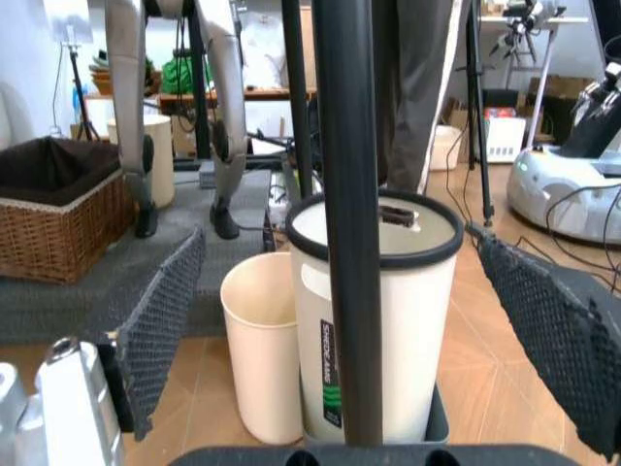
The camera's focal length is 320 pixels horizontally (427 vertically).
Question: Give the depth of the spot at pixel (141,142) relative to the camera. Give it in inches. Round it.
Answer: 36 in

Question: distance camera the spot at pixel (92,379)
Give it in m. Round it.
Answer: 0.07 m

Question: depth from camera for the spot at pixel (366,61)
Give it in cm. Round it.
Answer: 24 cm

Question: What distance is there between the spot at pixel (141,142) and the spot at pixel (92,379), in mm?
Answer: 986 mm

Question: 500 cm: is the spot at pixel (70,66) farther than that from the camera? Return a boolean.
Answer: false

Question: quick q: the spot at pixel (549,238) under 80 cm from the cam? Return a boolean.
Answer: false

